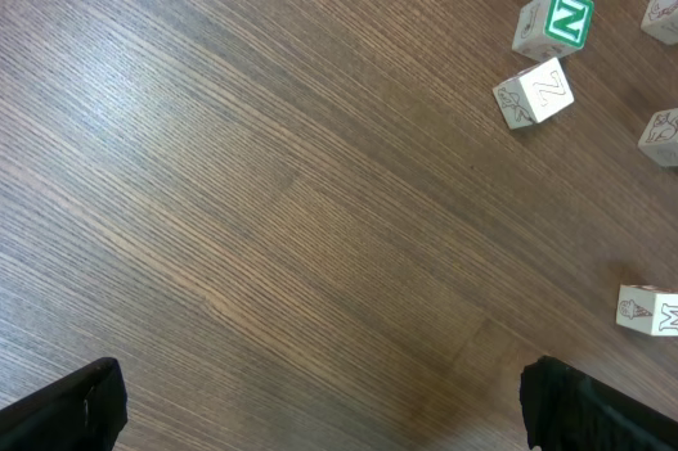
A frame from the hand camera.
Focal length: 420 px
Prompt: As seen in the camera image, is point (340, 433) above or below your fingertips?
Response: Below

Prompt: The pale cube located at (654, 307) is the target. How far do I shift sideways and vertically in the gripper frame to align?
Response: Right by 223 mm / down by 99 mm

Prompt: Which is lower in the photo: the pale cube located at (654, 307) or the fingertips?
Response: The fingertips

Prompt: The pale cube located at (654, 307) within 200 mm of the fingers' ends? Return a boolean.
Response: False

